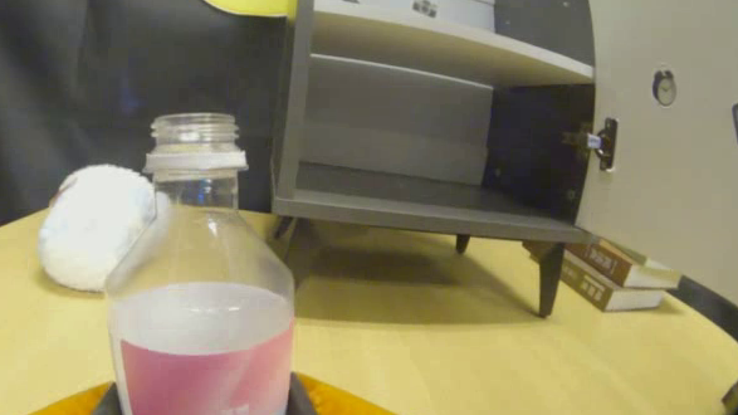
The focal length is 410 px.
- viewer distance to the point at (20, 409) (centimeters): 16.1
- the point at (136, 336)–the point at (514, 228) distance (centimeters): 39.6
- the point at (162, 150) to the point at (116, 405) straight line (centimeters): 10.3
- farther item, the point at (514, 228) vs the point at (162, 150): point at (514, 228)
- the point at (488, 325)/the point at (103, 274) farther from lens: point at (488, 325)
